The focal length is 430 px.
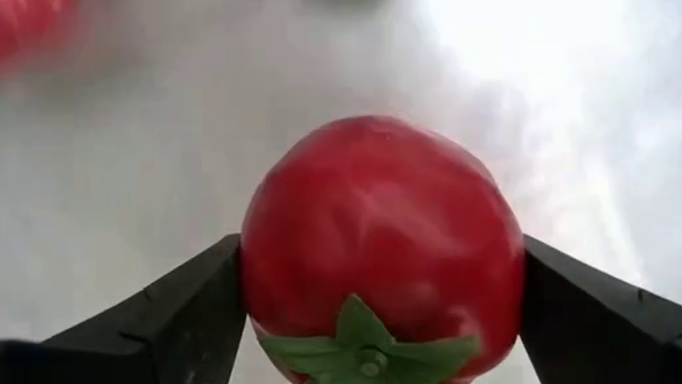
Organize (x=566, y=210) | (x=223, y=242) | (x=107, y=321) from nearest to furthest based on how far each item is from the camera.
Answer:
(x=107, y=321)
(x=223, y=242)
(x=566, y=210)

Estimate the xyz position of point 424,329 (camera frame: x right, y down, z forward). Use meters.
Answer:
(0.015, 0.025, 0.082)

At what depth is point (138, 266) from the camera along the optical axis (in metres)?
0.227

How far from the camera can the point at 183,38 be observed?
186 millimetres

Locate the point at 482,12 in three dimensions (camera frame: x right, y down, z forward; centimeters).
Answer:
(5.6, -7.1, 17.1)

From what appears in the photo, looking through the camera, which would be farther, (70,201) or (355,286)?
(70,201)

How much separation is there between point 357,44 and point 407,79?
0.99 inches

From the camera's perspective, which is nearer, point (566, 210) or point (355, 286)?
point (355, 286)

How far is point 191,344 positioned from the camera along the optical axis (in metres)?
0.073

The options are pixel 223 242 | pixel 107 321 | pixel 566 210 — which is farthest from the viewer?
pixel 566 210

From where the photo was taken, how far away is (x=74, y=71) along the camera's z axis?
197 mm

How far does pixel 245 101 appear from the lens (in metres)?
0.192

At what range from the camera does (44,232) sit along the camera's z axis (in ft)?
0.744

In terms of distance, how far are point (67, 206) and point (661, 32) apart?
0.909 feet

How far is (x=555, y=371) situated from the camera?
8.6 cm

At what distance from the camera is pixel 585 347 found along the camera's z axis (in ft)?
0.251

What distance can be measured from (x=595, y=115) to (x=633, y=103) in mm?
14

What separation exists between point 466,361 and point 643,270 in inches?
6.48

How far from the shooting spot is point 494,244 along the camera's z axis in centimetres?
8.4

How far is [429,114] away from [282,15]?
0.074 metres

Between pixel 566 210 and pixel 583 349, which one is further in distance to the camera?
pixel 566 210

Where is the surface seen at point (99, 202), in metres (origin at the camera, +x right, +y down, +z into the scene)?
(-0.122, 0.005, 0.217)

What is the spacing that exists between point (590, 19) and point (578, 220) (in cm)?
8.4
